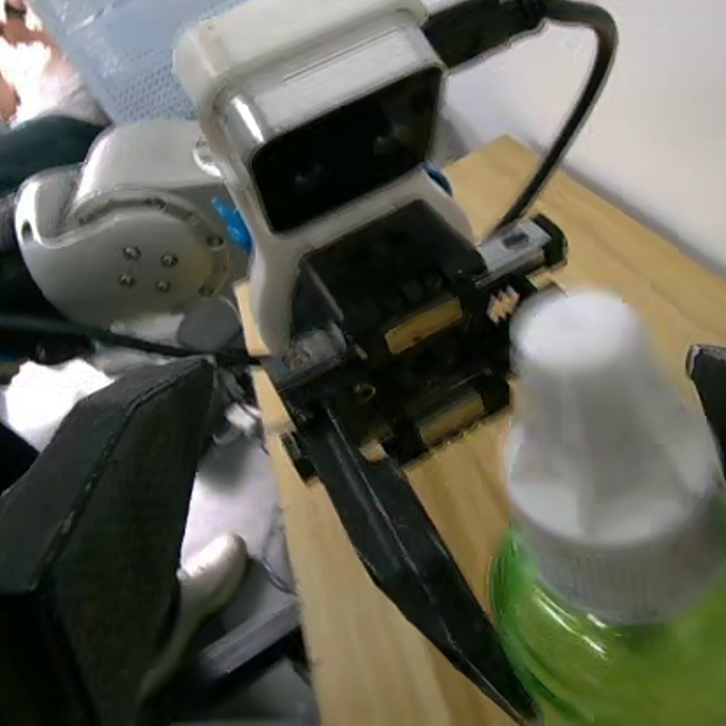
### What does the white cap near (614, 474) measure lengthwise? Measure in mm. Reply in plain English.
around 44 mm

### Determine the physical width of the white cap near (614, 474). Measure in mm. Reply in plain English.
Something like 26 mm.

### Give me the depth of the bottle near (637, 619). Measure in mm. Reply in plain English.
Somewhere near 91 mm.

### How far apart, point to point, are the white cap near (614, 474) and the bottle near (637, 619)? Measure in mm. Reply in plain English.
It's about 24 mm.

